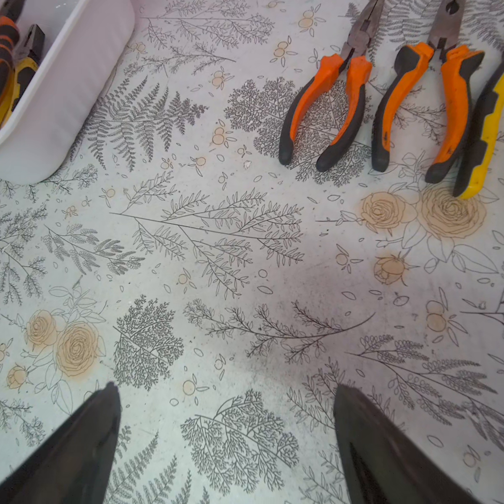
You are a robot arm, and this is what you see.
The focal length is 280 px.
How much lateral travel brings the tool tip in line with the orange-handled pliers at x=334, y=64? Right by 0.084 m.
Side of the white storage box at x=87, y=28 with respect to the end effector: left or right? Left.
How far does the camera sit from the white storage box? About 0.252 m.
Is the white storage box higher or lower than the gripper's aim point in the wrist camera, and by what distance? Up by 0.138 m.
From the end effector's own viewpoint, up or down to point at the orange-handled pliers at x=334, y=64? Up.
